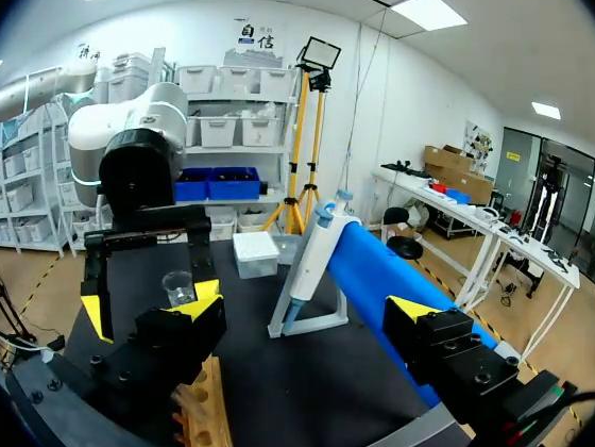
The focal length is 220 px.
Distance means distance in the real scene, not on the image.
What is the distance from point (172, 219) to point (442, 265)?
8.450 ft

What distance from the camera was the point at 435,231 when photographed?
286.4 centimetres

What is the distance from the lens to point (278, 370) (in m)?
0.323

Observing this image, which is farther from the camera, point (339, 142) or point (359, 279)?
point (339, 142)

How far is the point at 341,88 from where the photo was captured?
7.050 ft

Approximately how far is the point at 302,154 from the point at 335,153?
41.3cm

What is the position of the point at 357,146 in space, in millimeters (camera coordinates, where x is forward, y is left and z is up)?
(2505, -713, 922)

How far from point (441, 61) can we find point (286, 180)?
301.3 centimetres

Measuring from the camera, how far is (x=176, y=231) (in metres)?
0.188

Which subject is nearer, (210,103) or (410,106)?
(210,103)

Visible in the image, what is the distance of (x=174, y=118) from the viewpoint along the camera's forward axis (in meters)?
0.242

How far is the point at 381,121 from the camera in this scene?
8.079 feet

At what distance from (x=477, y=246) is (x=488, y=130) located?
277.0cm

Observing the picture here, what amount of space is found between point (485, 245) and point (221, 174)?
2331 millimetres

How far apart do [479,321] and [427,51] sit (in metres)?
3.355

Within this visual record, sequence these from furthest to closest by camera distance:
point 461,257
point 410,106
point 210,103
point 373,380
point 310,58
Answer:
point 410,106, point 461,257, point 210,103, point 310,58, point 373,380

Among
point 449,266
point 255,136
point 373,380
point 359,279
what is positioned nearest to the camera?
point 359,279

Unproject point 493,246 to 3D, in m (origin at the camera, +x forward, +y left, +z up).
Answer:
(1.128, -1.381, -0.170)

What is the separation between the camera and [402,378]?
298 millimetres

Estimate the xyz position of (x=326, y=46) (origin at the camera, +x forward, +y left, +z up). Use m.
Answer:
(1.236, -0.196, 1.273)

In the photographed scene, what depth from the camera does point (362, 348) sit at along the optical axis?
370 mm

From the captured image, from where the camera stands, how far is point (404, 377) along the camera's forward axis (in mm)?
299

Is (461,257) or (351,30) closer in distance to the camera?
(351,30)
